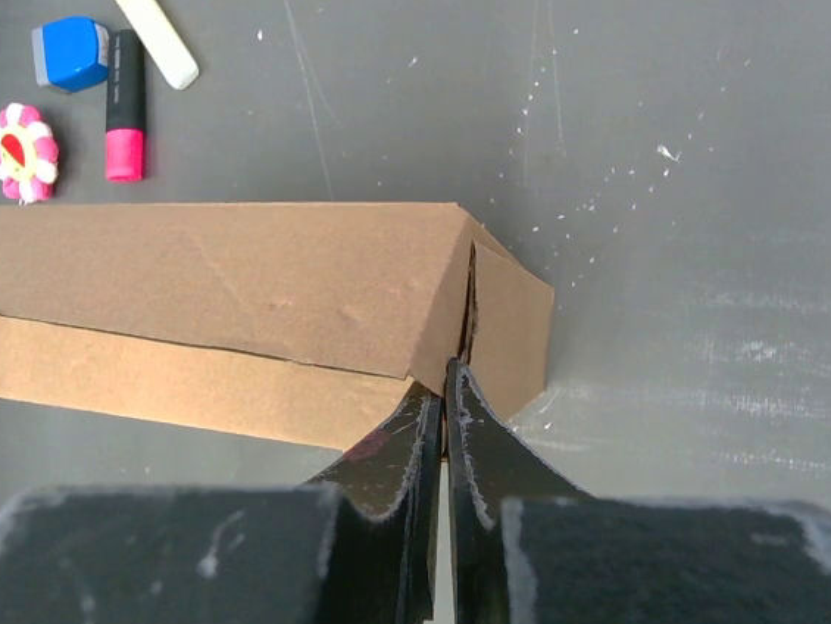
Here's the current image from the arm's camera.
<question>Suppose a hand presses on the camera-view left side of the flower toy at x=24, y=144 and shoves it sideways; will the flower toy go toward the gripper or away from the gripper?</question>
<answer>Toward the gripper.</answer>
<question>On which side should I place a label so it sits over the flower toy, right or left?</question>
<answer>Left.</answer>
